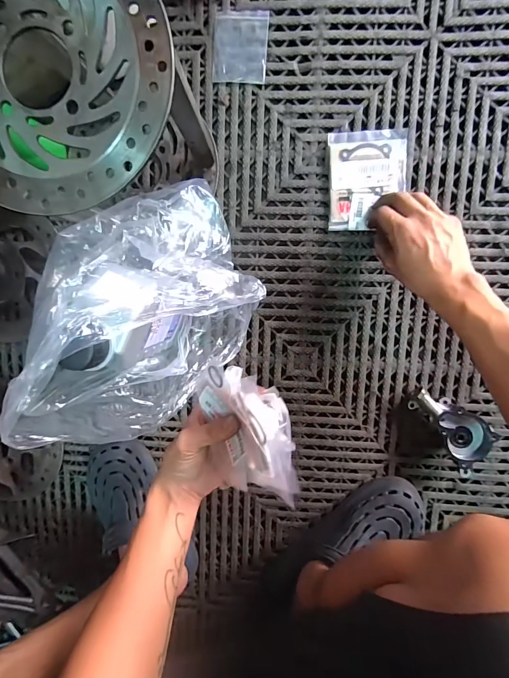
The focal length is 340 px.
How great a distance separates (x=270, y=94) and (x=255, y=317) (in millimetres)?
305

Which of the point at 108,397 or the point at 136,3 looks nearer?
the point at 136,3

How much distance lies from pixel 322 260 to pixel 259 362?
6.91 inches

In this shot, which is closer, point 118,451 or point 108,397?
point 108,397

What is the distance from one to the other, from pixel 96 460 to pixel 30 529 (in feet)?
0.764

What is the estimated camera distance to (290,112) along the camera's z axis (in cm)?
46.0

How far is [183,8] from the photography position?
45.1 centimetres

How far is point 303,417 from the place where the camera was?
51.7 centimetres

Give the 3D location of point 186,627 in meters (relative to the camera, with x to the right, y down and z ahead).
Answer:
(-0.119, 0.503, 0.587)

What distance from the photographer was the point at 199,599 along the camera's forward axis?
58.0 cm

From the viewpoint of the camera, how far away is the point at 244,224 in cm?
48.6

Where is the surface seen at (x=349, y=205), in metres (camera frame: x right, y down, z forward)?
(0.130, -0.183, 0.462)

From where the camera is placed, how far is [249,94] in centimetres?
45.9

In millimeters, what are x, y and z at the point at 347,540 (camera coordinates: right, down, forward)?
(131, 282, 472)

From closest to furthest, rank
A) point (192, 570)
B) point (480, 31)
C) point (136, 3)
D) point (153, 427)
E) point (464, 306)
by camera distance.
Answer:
point (136, 3)
point (464, 306)
point (153, 427)
point (480, 31)
point (192, 570)

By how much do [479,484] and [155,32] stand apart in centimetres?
66.9

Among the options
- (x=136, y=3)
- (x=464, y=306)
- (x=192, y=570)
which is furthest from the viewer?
(x=192, y=570)

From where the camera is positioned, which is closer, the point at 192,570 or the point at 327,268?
the point at 327,268

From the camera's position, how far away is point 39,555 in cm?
61.4

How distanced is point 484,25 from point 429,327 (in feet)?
1.275

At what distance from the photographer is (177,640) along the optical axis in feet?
1.913

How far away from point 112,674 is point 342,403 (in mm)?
385

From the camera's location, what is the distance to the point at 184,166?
48.2 centimetres
